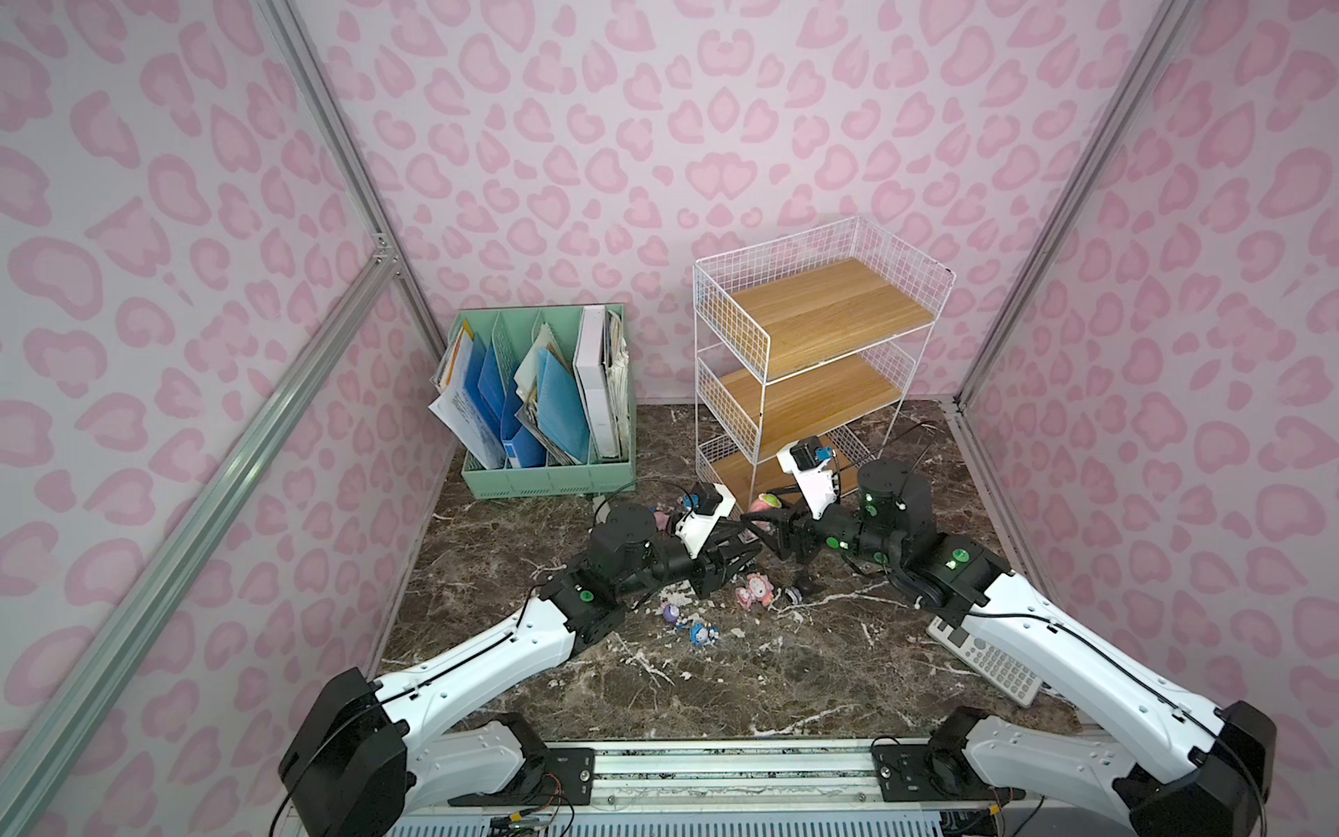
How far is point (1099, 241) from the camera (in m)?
0.87
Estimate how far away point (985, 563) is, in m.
0.52
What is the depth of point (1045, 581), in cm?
99.7
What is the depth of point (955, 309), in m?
1.09
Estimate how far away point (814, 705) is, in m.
0.81
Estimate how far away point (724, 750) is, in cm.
78.1
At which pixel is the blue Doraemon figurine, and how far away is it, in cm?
(701, 635), 85.9 cm
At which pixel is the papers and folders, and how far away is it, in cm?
(554, 410), 95.7 cm
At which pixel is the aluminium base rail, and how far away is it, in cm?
(561, 775), 74.7 cm
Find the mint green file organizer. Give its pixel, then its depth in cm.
(563, 478), 103.1 cm
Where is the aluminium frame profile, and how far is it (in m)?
(252, 458), 0.636 m
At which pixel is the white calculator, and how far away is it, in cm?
(981, 671), 82.0 cm
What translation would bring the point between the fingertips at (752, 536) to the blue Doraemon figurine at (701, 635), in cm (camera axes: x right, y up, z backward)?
-6.6, -18.8, -14.6
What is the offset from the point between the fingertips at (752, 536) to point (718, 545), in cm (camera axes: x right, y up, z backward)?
-5.0, -0.1, 6.5
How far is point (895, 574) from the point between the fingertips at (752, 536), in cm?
21.1
